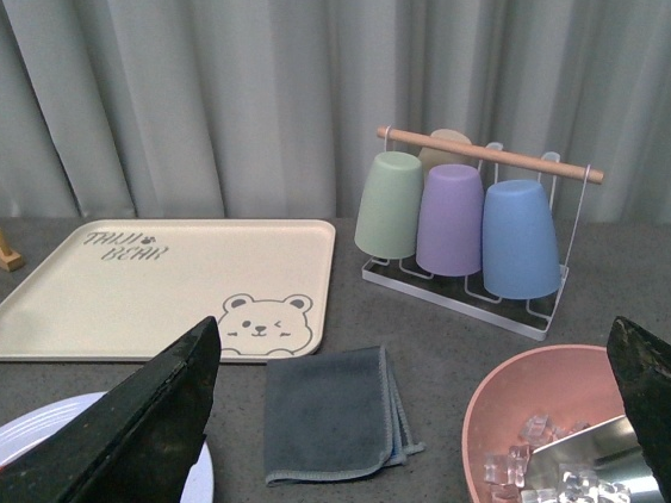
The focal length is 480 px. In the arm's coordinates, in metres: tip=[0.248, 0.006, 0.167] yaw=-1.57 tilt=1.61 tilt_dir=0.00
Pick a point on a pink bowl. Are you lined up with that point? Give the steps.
Pink bowl: pixel (564, 383)
Going straight down, the gripper lands: below the picture
Gap right in the picture ≈ 0.145 m
Gap up in the picture ≈ 0.199 m
Picture right, in the arm's axes = (cos(yaw), sin(yaw)) = (cos(-1.57), sin(-1.57)) = (0.001, -1.000)
Picture up, in the arm's axes = (-sin(yaw), cos(yaw)) = (1.000, 0.001)
Move = gap right × picture right + gap up × picture up = 0.145 × (0.001, -1.000) + 0.199 × (1.000, 0.001) = (0.199, -0.145) m
Goal = tip + move = (0.248, 0.006) + (0.199, -0.145) = (0.447, -0.139) m
Distance to move = √(0.199² + (-0.145)²) = 0.246 m
Lined up (within 0.02 m)? 0.246 ≥ 0.02, so no
